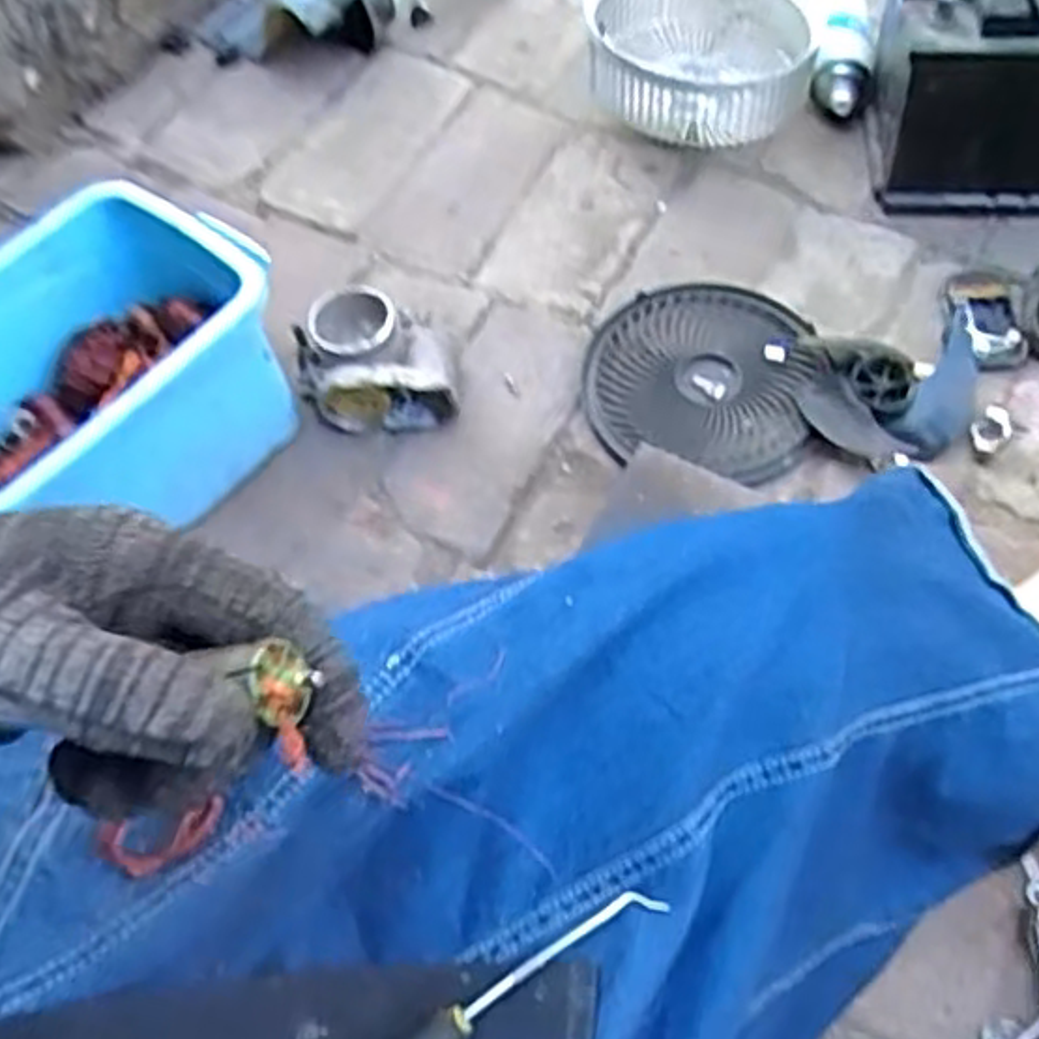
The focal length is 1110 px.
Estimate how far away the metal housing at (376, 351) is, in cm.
89.9
